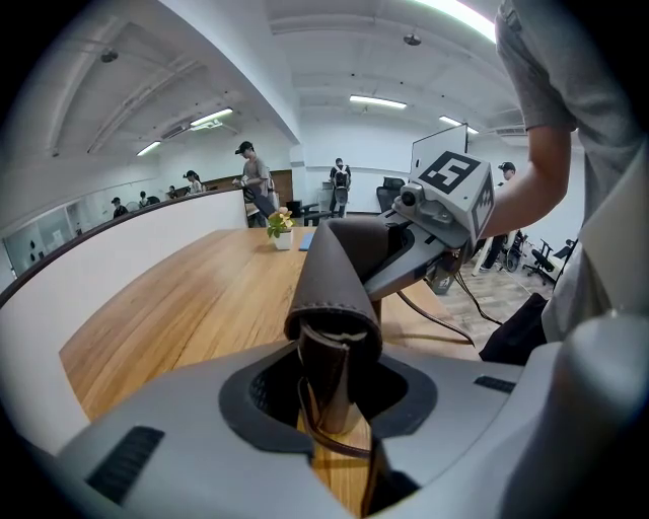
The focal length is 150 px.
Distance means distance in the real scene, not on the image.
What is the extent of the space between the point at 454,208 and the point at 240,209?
1439 mm

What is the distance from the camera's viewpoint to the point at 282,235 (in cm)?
54.0

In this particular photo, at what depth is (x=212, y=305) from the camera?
11.96 inches

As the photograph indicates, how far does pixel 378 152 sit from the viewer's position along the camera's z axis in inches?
145.48

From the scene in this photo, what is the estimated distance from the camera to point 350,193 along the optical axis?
170.45 inches

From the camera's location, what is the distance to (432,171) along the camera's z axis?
140 millimetres

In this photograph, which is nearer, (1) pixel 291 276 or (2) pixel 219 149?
(1) pixel 291 276

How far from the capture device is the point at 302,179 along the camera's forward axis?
4286 millimetres

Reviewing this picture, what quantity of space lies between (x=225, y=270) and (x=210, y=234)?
56.9cm

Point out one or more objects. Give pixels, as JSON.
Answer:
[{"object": "thin cord", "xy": [345, 447]}]

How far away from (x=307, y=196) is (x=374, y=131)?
2.747m

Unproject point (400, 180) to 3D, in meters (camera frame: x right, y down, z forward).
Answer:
(1.036, -1.097, 1.846)

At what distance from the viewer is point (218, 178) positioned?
13.599ft

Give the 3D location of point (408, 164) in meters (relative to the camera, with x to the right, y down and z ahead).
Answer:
(2.459, -2.830, 3.757)

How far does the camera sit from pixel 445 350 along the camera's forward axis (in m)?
0.204

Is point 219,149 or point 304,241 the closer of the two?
point 304,241

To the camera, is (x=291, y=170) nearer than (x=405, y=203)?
No

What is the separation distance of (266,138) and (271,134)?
0.642 ft
